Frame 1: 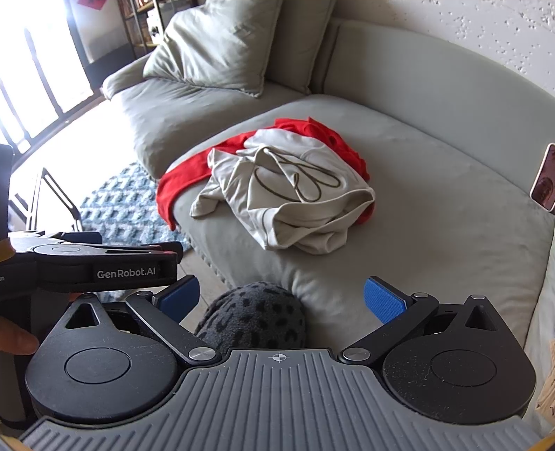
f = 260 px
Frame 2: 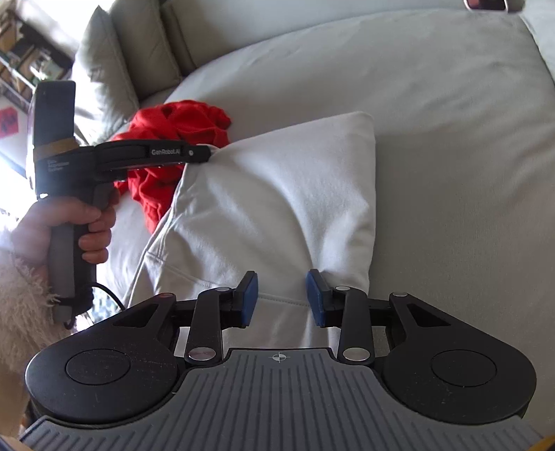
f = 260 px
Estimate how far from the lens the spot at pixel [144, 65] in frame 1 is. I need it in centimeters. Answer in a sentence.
The spot at pixel [144, 65] in frame 1 has a depth from the camera of 117 centimeters.
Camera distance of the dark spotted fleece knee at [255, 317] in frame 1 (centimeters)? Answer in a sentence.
The photo places the dark spotted fleece knee at [255, 317] in frame 1 at a depth of 30 centimeters.
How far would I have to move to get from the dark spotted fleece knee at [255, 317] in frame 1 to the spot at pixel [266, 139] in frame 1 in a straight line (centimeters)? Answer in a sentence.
The direct distance between the dark spotted fleece knee at [255, 317] in frame 1 and the spot at pixel [266, 139] in frame 1 works out to 34 centimeters.
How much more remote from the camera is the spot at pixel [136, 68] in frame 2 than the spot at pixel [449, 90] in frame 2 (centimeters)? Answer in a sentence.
The spot at pixel [136, 68] in frame 2 is farther from the camera than the spot at pixel [449, 90] in frame 2 by 46 centimeters.
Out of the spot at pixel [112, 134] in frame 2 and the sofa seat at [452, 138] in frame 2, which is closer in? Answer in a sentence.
The nearer to the camera, of the spot at pixel [112, 134] in frame 2 and the sofa seat at [452, 138] in frame 2, is the sofa seat at [452, 138] in frame 2.
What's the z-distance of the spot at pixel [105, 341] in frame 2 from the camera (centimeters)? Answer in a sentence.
From where the picture was taken, the spot at pixel [105, 341] in frame 2 is about 6 centimeters away.
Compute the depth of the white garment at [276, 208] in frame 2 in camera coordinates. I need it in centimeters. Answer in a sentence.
Relative to the camera, the white garment at [276, 208] in frame 2 sits at a depth of 17 centimeters.
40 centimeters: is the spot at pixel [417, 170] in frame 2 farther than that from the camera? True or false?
False.
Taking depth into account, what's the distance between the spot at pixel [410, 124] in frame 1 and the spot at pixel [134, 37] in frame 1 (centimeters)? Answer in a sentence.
A straight line from the spot at pixel [410, 124] in frame 1 to the spot at pixel [134, 37] in frame 1 would be 286 centimeters long.
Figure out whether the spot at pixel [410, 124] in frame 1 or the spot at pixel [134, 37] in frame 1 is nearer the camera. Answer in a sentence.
Checking the spot at pixel [134, 37] in frame 1 against the spot at pixel [410, 124] in frame 1, the one with less depth is the spot at pixel [410, 124] in frame 1.
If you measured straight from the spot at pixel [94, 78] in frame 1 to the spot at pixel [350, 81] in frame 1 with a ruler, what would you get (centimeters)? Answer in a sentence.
The vector from the spot at pixel [94, 78] in frame 1 to the spot at pixel [350, 81] in frame 1 has a length of 289 centimeters.
